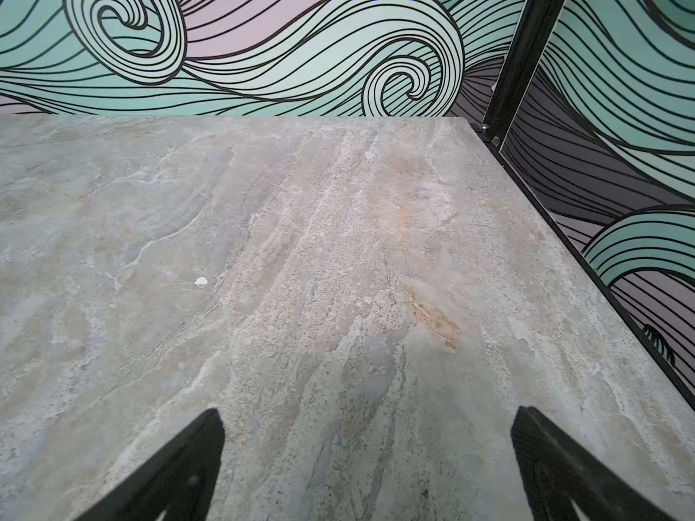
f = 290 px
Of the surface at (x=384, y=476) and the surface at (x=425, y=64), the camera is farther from the surface at (x=425, y=64).
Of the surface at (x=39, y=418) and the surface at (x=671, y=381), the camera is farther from the surface at (x=671, y=381).
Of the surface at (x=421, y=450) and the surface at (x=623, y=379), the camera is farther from the surface at (x=623, y=379).
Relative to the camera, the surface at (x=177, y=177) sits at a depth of 29.7 cm.
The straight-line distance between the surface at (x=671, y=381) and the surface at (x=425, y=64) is 40.2 cm.
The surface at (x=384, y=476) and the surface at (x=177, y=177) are 29.8 cm apart.
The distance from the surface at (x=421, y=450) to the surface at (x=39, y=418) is 19.8 cm.
